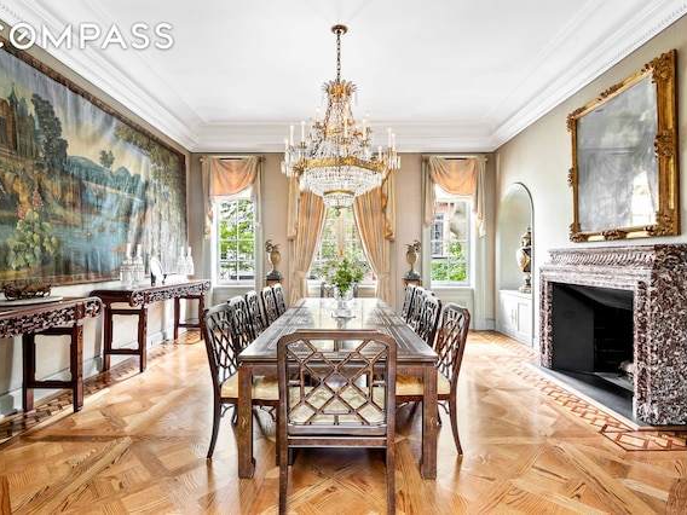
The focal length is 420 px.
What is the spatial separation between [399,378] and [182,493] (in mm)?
1370

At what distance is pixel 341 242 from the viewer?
288 inches

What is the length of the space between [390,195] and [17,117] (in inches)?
197

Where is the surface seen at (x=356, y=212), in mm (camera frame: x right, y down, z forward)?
(214, -761, 7039)

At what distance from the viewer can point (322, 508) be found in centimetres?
208

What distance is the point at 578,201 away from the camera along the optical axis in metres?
4.51

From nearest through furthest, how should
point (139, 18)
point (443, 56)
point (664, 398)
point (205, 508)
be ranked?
point (205, 508) < point (664, 398) < point (139, 18) < point (443, 56)

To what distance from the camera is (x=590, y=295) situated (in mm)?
4386

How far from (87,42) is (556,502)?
17.0 ft

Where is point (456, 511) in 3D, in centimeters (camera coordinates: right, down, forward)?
(55, 124, 205)

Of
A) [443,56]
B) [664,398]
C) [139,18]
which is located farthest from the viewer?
[443,56]

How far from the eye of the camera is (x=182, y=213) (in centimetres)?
674

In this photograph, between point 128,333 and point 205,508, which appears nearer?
point 205,508

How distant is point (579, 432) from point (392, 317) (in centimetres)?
158

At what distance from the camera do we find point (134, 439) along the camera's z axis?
9.51ft

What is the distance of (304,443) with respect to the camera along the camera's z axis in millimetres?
1983

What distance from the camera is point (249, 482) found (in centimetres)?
231

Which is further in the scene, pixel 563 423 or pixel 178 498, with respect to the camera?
pixel 563 423

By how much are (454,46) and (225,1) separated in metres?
2.27

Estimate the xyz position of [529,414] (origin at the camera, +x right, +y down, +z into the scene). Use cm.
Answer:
(149, 126, 337)

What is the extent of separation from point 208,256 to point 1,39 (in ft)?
14.2

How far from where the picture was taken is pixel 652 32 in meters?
3.50

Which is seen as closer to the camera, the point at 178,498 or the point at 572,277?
the point at 178,498
